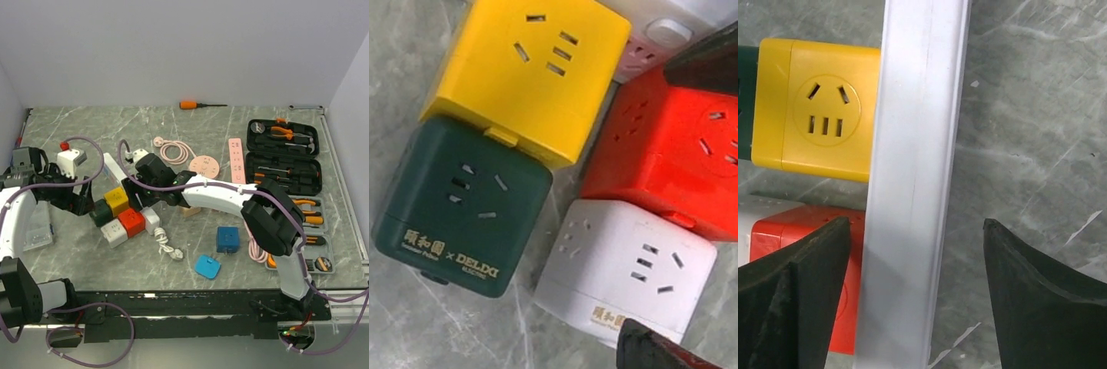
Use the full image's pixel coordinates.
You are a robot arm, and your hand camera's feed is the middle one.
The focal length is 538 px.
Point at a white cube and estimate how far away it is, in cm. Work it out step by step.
Position in the image: (630, 268)
Opposite edges: (554, 246), (695, 307)
Size in pixels = sqrt((695 - 554)**2 + (307 - 246)**2) = 154 px
Actual size ~ 6.9 cm
Distance from the camera = focal length * actual size / size in pixels = 538 * 6.9 / 154 = 24.1 cm
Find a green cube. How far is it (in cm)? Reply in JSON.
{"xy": [462, 205], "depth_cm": 20.5}
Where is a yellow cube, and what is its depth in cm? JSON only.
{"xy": [527, 60], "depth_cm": 19.4}
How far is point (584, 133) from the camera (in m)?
0.20
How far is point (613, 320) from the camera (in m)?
0.23
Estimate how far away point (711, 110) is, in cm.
21.3
